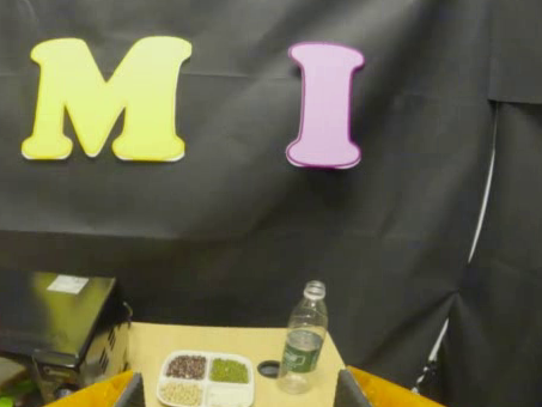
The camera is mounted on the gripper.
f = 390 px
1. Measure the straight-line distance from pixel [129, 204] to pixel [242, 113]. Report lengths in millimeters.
Roughly 309 millimeters in a straight line.
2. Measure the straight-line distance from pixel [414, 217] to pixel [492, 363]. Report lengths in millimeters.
Roughly 447 millimeters in a straight line.
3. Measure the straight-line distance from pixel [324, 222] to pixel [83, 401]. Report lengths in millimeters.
Roughly 733 millimeters in a straight line.
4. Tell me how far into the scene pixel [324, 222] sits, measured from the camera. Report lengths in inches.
32.1 inches, roughly.
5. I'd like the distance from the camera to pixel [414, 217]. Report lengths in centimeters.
It's roughly 84.3 centimeters from the lens.
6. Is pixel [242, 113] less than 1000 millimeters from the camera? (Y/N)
Y
